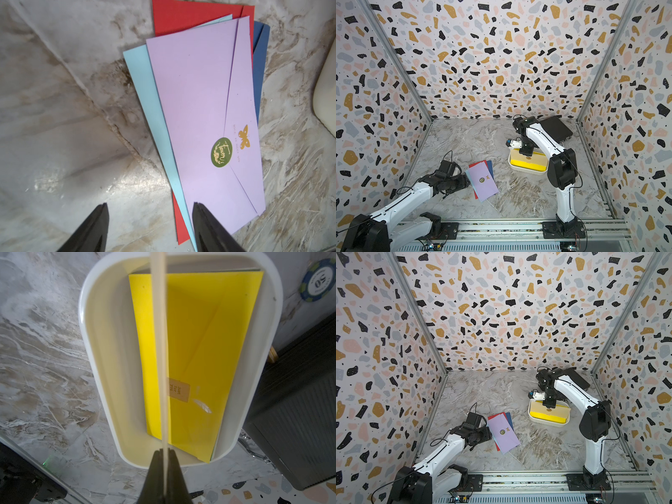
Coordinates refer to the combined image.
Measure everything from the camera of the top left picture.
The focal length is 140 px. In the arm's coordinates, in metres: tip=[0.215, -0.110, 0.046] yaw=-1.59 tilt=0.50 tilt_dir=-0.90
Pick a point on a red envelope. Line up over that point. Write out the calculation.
Red envelope: at (191, 13)
Going straight down, the gripper lands at: (135, 183)
Offset right in the picture ≈ 0.052 m
Offset up in the picture ≈ 0.140 m
Picture right, in the arm's axes = (cos(yaw), sin(yaw)) = (cos(-1.59), sin(-1.59)) = (-0.019, -1.000)
Picture up, in the arm's axes = (-sin(yaw), cos(yaw)) = (1.000, -0.019)
Move = offset right × picture right + offset up × picture up = 0.052 × (-0.019, -1.000) + 0.140 × (1.000, -0.019) = (0.139, -0.055) m
New position = tip + move = (0.215, -0.110) + (0.139, -0.055) = (0.354, -0.165) m
Length of the move = √(0.139² + (-0.055)²) = 0.149 m
Lined up before moving (within 0.02 m)? 0.149 ≥ 0.02, so no
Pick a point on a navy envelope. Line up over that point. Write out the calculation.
Navy envelope: at (259, 65)
Going straight down, the gripper lands at: (135, 183)
Offset right in the picture ≈ 0.147 m
Offset up in the picture ≈ 0.107 m
Picture right, in the arm's axes = (cos(yaw), sin(yaw)) = (cos(-1.59), sin(-1.59)) = (-0.019, -1.000)
Picture up, in the arm's axes = (-sin(yaw), cos(yaw)) = (1.000, -0.019)
Move = offset right × picture right + offset up × picture up = 0.147 × (-0.019, -1.000) + 0.107 × (1.000, -0.019) = (0.104, -0.149) m
New position = tip + move = (0.215, -0.110) + (0.104, -0.149) = (0.319, -0.259) m
Length of the move = √(0.104² + (-0.149)²) = 0.182 m
Lined up before moving (within 0.02 m)? 0.182 ≥ 0.02, so no
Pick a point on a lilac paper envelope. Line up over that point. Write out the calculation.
Lilac paper envelope: at (202, 98)
Going straight down, the gripper lands at: (135, 183)
Offset right in the picture ≈ 0.069 m
Offset up in the picture ≈ 0.072 m
Picture right, in the arm's axes = (cos(yaw), sin(yaw)) = (cos(-1.59), sin(-1.59)) = (-0.019, -1.000)
Picture up, in the arm's axes = (-sin(yaw), cos(yaw)) = (1.000, -0.019)
Move = offset right × picture right + offset up × picture up = 0.069 × (-0.019, -1.000) + 0.072 × (1.000, -0.019) = (0.071, -0.070) m
New position = tip + move = (0.215, -0.110) + (0.071, -0.070) = (0.286, -0.180) m
Length of the move = √(0.071² + (-0.070)²) = 0.100 m
Lined up before moving (within 0.02 m)? 0.100 ≥ 0.02, so no
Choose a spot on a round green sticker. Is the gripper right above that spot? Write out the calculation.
Round green sticker: at (221, 152)
Going straight down, the gripper lands at: (135, 183)
Offset right in the picture ≈ 0.101 m
Offset up in the picture ≈ 0.016 m
Picture right, in the arm's axes = (cos(yaw), sin(yaw)) = (cos(-1.59), sin(-1.59)) = (-0.019, -1.000)
Picture up, in the arm's axes = (-sin(yaw), cos(yaw)) = (1.000, -0.019)
Move = offset right × picture right + offset up × picture up = 0.101 × (-0.019, -1.000) + 0.016 × (1.000, -0.019) = (0.014, -0.101) m
New position = tip + move = (0.215, -0.110) + (0.014, -0.101) = (0.229, -0.211) m
Length of the move = √(0.014² + (-0.101)²) = 0.102 m
Lined up (within 0.02 m)? 0.102 ≥ 0.02, so no
